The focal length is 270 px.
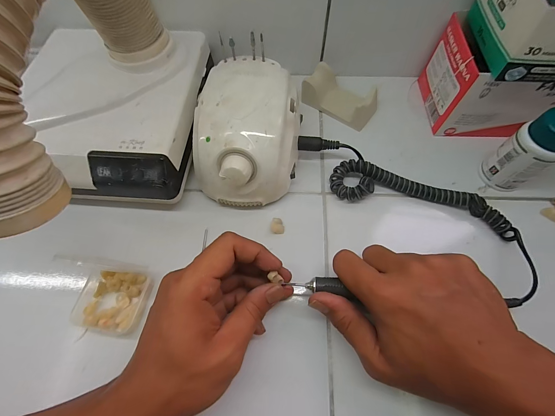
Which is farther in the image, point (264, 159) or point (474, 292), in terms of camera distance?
point (264, 159)

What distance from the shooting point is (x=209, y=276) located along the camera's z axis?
0.18 metres

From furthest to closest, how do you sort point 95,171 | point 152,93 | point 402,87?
point 402,87 → point 152,93 → point 95,171

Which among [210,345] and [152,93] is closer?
[210,345]

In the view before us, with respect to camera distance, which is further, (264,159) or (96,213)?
(96,213)

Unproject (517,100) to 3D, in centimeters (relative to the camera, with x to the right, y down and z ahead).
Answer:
(24.9, -11.1, 27.5)

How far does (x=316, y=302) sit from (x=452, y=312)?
9.1 centimetres

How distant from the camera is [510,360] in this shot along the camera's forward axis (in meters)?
0.17

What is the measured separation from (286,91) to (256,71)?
0.04 m

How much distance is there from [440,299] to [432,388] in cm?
5.7

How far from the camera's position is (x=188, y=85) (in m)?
0.28

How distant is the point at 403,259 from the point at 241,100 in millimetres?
194

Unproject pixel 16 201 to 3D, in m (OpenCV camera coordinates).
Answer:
(-0.153, -0.004, 0.155)

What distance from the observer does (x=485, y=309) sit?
0.18m

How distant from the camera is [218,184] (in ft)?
0.86

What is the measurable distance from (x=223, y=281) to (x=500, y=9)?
347 millimetres

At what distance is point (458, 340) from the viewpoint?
0.551 ft

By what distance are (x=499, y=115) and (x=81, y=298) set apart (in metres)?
0.46

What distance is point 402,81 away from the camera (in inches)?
14.54

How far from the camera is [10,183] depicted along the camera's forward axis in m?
0.15

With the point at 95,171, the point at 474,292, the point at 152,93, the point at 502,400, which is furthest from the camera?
the point at 152,93

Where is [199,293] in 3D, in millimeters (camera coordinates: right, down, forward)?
(-53, 59, 181)

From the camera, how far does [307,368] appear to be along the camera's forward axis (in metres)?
0.23
